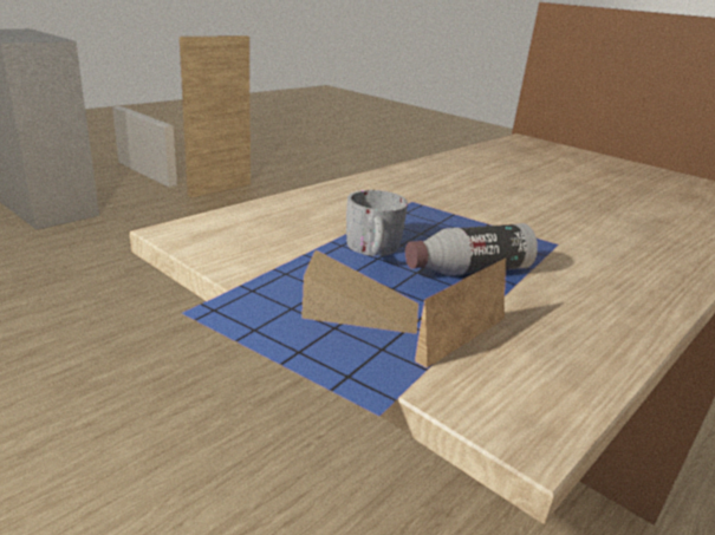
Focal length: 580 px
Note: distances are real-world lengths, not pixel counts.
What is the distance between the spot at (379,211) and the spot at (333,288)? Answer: 15.9 cm.
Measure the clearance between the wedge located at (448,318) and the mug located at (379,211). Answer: 13.7 cm.
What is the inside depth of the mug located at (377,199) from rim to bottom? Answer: 5.5 cm.
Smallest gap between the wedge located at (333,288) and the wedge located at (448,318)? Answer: 2.6 cm.
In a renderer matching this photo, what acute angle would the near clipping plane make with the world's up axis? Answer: 26°.
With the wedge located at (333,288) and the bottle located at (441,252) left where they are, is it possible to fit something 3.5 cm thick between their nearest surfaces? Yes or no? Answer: Yes.
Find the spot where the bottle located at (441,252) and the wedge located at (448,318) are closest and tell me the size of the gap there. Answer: 6.7 cm.
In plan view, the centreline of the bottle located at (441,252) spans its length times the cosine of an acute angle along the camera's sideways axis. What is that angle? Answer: 21°.
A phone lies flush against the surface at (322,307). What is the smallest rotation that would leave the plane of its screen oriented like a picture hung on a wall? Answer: 0°.
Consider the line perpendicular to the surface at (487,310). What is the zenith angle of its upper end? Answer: 78°.
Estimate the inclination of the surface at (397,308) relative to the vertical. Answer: 67°.
